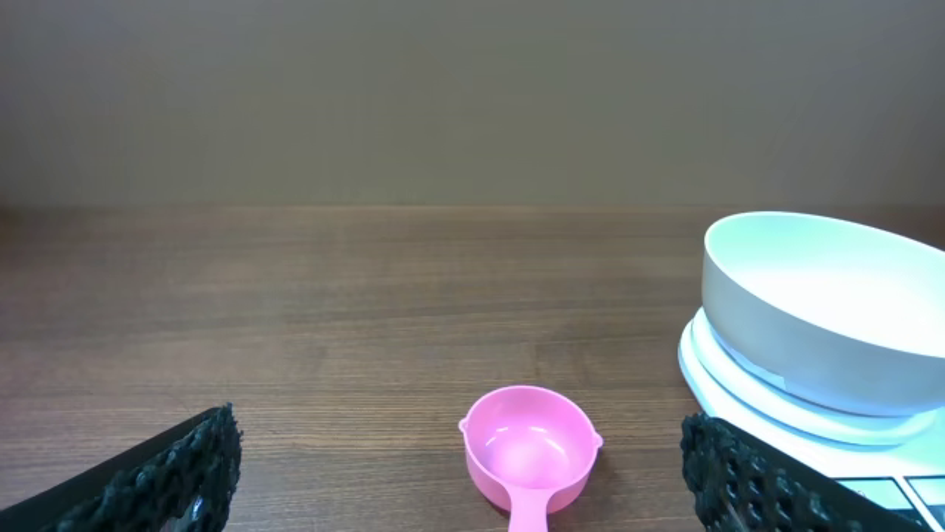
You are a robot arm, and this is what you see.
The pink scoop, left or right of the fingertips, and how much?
right: 1.4 in
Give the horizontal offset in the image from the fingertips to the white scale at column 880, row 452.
right: 9.1 in
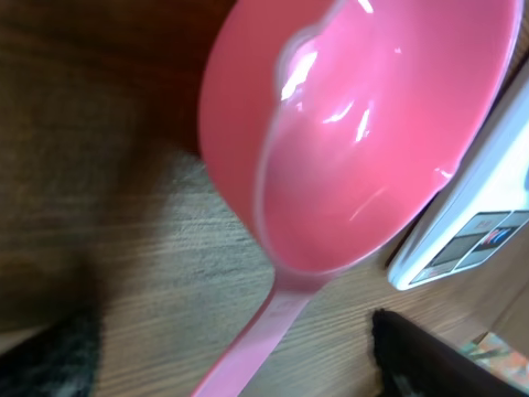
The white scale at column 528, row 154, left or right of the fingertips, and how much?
right: 5.4 in
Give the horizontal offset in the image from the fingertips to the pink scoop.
right: 1.2 in
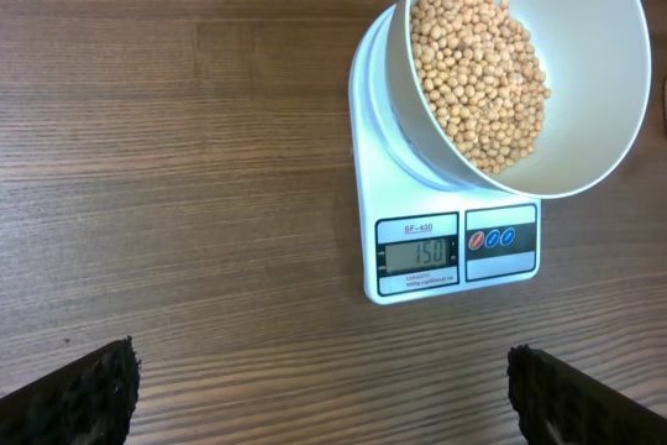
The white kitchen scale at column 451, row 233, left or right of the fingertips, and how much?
right: 3.4 in
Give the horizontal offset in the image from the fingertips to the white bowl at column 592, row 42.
right: 6.8 in
